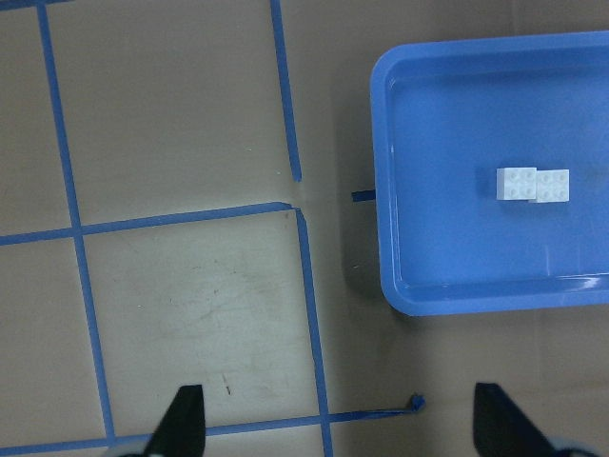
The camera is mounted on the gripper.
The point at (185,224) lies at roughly 47.3 centimetres from the camera.
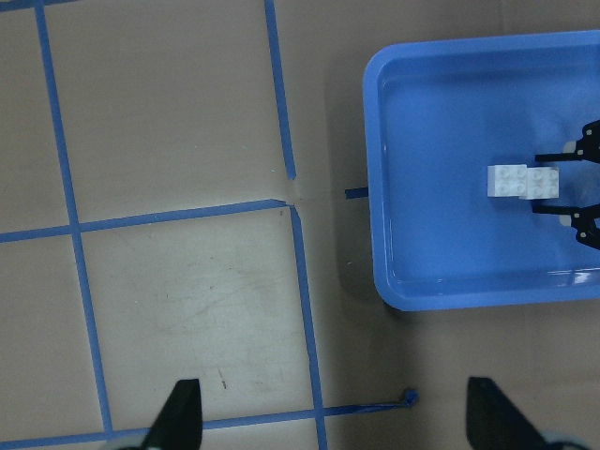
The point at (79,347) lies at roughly 48.8 centimetres from the camera.
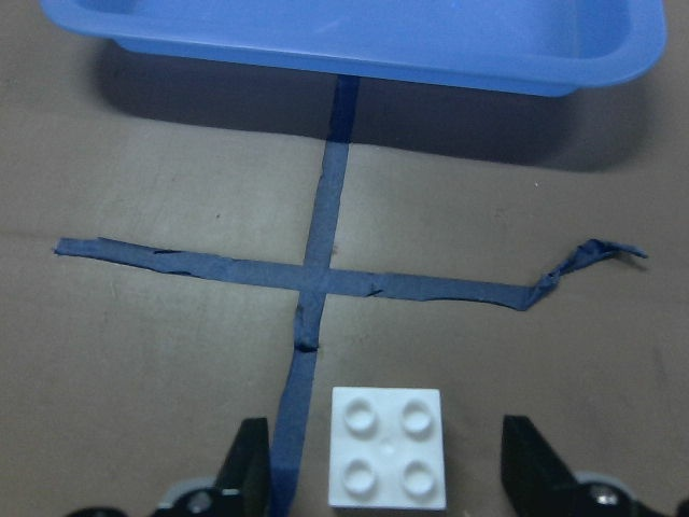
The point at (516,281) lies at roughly 18.3 centimetres from the camera.
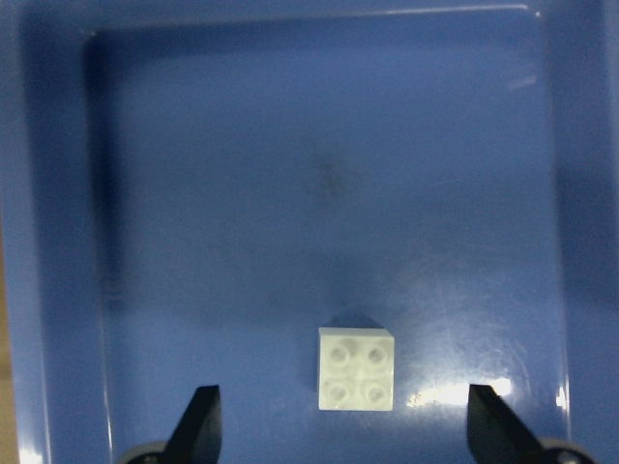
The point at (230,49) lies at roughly 20.8 centimetres from the camera.
